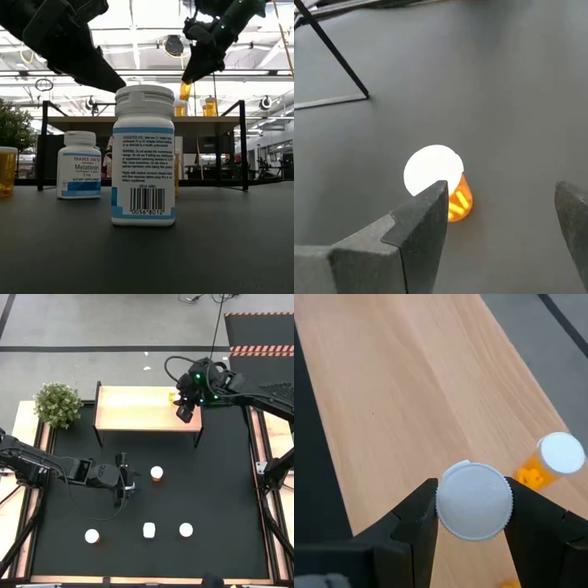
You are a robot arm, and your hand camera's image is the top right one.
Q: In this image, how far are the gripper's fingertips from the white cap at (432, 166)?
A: About 106mm straight-line.
